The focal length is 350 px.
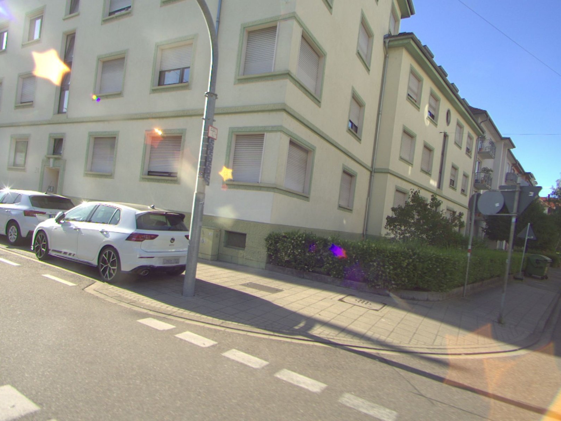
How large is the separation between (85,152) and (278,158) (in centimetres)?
945

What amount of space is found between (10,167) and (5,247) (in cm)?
1127

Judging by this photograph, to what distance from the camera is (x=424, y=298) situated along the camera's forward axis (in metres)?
8.33

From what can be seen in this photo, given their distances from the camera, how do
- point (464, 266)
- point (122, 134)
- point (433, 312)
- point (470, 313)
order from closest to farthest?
point (433, 312) → point (470, 313) → point (464, 266) → point (122, 134)

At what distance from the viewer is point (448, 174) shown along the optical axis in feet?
83.6

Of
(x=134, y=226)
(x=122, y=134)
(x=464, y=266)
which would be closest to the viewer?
(x=134, y=226)

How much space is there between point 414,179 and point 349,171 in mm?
7161

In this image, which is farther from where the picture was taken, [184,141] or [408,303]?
[184,141]

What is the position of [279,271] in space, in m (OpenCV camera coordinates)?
(-0.02, 1.59, 9.41)

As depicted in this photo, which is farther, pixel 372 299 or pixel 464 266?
pixel 464 266

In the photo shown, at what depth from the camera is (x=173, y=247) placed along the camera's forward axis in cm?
669

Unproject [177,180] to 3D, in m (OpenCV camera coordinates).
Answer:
(-3.50, -0.98, 11.60)

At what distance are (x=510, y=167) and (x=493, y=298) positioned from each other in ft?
138

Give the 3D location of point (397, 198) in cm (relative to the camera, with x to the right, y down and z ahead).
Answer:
(637, -61, 1925)

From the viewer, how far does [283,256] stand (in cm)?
929

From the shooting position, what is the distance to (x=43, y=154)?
16.0 m

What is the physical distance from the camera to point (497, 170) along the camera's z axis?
37047 millimetres

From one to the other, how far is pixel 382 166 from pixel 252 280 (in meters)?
11.9

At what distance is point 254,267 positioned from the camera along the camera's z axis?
980 centimetres

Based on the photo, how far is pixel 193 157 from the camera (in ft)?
37.2

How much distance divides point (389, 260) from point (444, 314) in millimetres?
1566

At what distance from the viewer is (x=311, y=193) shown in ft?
39.5

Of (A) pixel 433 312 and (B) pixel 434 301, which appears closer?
(A) pixel 433 312
